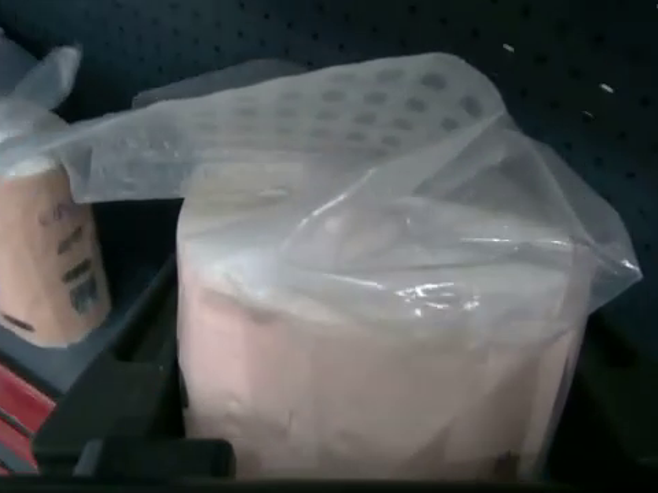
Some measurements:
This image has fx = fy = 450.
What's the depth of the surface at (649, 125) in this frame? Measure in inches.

12.2 in

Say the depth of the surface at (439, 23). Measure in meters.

0.324 m

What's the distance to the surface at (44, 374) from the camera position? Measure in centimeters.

37.7 cm

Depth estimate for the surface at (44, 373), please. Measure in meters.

0.378 m

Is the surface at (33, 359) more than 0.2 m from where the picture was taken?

Yes

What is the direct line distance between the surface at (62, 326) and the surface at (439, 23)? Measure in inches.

15.5 in

